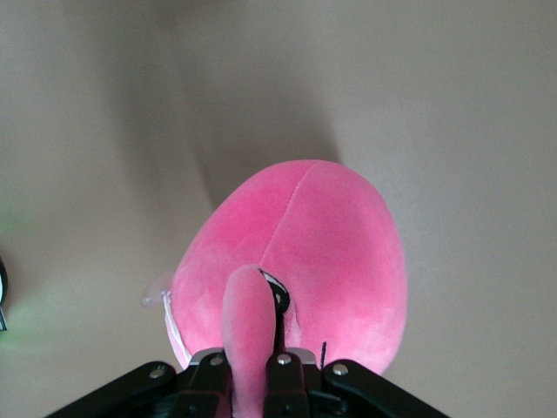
**Question:** How far does the camera sit from the toy at [322, 244] in cm? Just the number.
**Answer:** 19.1

**Question:** depth from camera for the surface at [408, 136]
Give it in cm. Just the number.
**Answer:** 40.8

**Question:** dist the surface at [415, 336] to the surface at [470, 94] in cm? Just the number.
**Answer:** 30.8

**Question:** Please report the distance between the lens and the surface at [131, 262]. Give it in cm. Just the number.
**Answer:** 49.9

